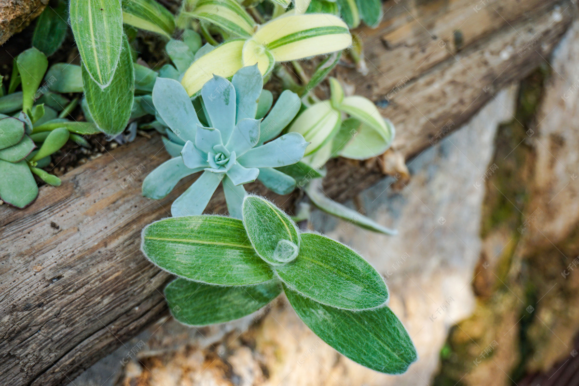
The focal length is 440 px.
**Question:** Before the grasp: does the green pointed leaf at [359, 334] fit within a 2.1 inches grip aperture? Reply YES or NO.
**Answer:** YES

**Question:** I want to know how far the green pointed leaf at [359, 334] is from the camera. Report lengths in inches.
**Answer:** About 7.8 inches.

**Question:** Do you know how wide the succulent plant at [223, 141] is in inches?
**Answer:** Just about 3.0 inches.

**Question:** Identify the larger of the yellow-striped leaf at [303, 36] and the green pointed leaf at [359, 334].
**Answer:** The green pointed leaf is the larger one.

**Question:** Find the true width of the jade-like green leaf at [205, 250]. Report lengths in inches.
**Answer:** Close to 1.1 inches.

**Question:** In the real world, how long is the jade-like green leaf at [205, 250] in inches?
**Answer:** It comes to about 2.2 inches.

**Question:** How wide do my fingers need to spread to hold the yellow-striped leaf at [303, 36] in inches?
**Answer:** 0.8 inches

